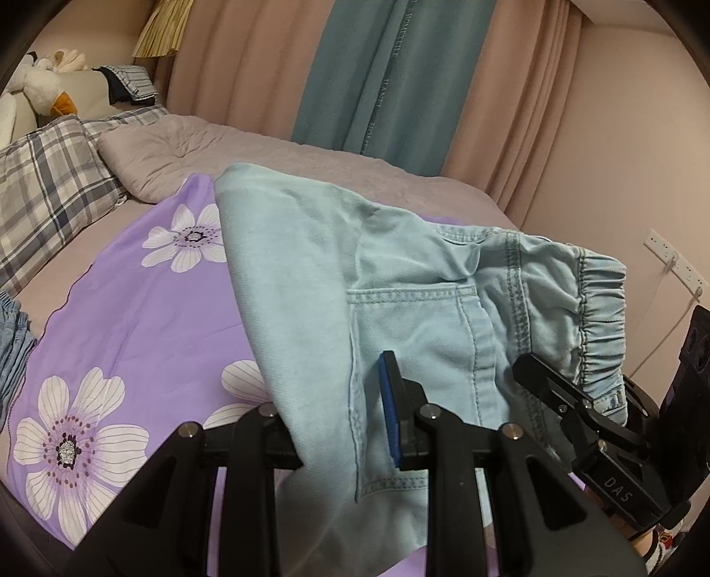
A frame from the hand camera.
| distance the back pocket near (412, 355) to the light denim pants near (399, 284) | 4 centimeters. |
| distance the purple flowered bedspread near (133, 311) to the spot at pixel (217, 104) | 120 centimeters. |
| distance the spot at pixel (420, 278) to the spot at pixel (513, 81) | 154 centimeters. |
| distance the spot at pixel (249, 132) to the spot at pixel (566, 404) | 134 centimeters. |
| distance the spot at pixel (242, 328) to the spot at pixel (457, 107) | 136 centimeters. |
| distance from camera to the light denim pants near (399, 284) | 15 centimeters. |
